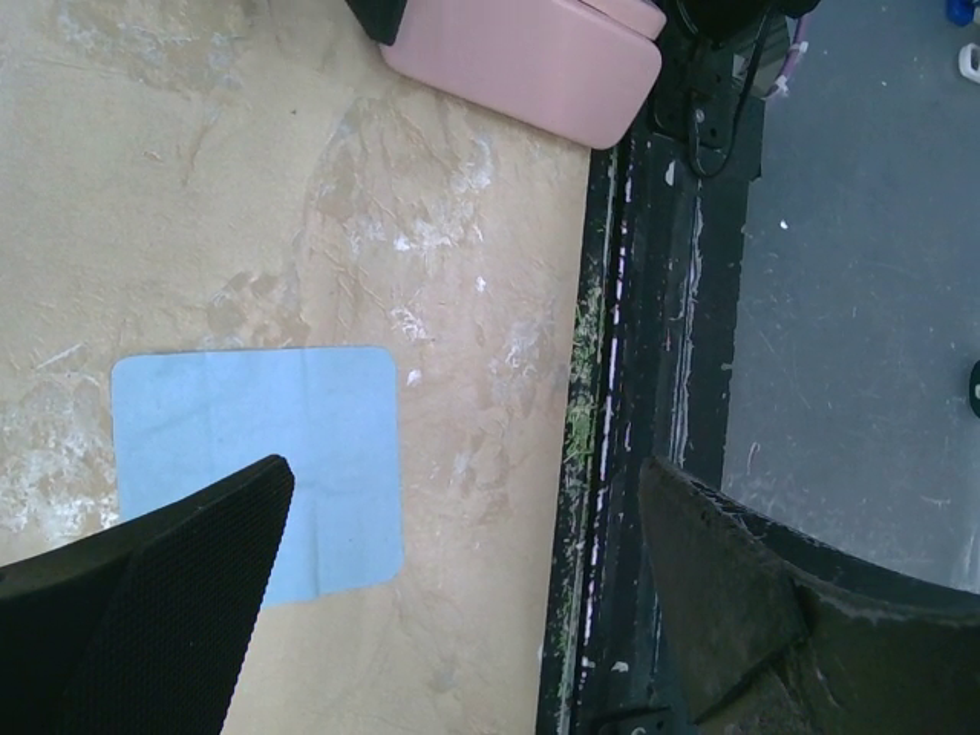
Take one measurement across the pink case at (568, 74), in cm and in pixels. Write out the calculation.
True size ≈ 15.3 cm
Opposite edges: (405, 74), (657, 74)
Size in the image = 657 − 405 = 252 px
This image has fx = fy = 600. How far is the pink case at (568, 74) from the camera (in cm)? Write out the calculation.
Depth = focal length × true size / size in the image = 600 × 15.3 / 252 = 36.4 cm
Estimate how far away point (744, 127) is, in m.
0.45
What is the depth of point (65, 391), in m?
0.27
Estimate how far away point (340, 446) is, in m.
0.33
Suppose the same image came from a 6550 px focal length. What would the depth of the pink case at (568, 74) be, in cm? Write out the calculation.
Depth = focal length × true size / size in the image = 6550 × 15.3 / 252 = 397.7 cm
